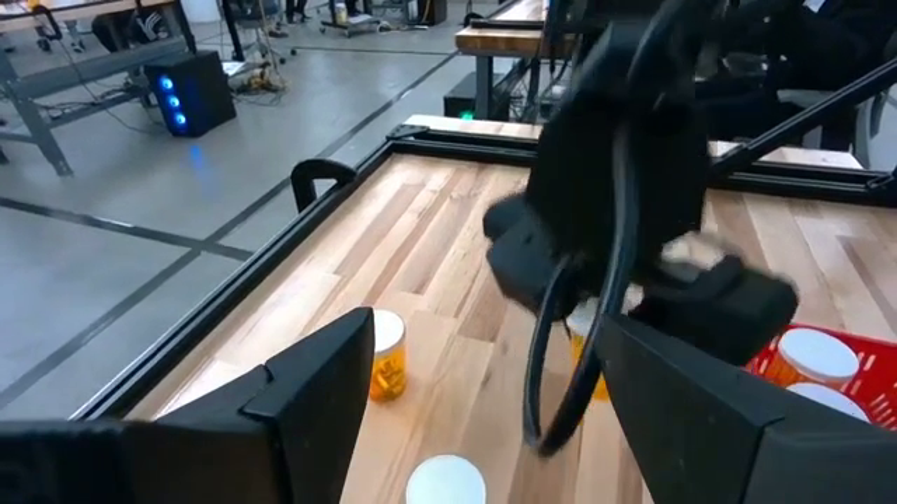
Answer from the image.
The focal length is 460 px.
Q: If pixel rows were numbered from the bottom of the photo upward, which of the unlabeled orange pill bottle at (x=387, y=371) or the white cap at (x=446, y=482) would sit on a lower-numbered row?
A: the white cap
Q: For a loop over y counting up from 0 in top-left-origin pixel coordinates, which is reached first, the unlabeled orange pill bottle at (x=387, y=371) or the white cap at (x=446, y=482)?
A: the unlabeled orange pill bottle
